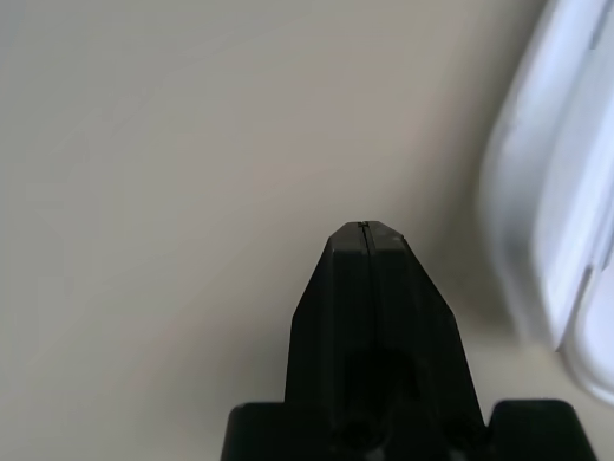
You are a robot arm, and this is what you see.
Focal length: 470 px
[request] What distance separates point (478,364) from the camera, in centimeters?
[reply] 14.1cm or so.
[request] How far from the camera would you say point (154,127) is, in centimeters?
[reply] Point (154,127) sits about 20.5cm away.
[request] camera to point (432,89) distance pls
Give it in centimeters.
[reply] It's roughly 18.0cm from the lens.
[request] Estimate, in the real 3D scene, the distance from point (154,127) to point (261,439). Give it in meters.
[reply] About 0.172m.
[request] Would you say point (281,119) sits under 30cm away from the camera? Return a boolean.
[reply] True
